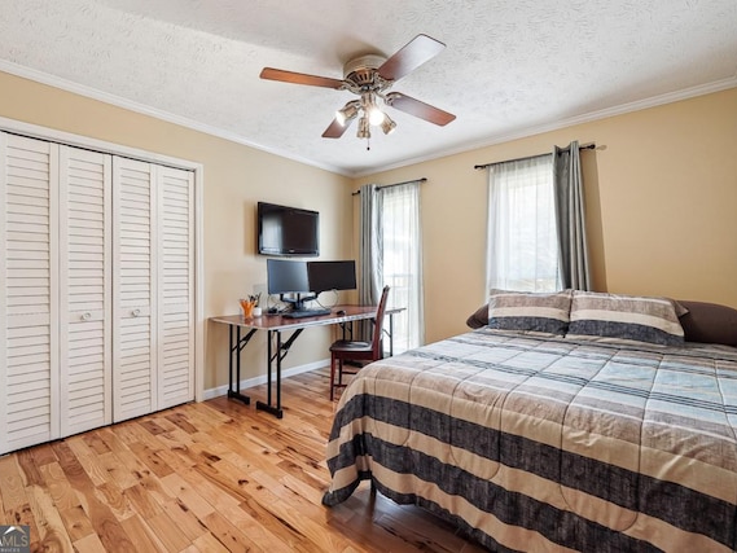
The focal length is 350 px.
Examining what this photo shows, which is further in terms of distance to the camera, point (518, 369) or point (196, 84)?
point (196, 84)

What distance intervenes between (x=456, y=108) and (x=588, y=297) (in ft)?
5.91

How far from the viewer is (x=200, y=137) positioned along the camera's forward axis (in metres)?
3.19

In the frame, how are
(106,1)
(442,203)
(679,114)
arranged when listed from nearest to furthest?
(106,1)
(679,114)
(442,203)

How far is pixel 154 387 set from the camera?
2.92 metres

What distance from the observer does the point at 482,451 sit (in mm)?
1383

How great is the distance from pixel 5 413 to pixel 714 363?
4.19 metres

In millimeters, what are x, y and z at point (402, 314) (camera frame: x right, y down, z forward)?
(407, 455, 4268)

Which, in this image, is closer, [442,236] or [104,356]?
[104,356]

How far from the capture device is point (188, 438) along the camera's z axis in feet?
8.19

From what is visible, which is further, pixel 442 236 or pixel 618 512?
pixel 442 236

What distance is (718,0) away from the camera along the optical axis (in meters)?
1.77

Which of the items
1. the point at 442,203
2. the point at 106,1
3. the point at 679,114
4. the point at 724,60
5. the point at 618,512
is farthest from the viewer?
the point at 442,203

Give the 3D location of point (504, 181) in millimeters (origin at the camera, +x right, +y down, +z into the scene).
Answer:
(1338, -935, 3476)

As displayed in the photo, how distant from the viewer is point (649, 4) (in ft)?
5.86

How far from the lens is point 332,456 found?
1.76 m

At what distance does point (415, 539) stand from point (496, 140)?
3.39 meters

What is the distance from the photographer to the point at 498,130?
3.36 m

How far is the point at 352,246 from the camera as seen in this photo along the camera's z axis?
4.82 meters

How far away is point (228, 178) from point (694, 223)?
3909 millimetres

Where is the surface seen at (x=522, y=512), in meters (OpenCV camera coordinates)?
(0.56, 0.85, 1.28)

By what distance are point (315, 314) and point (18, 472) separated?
222 cm

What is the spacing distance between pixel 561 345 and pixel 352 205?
3.26m
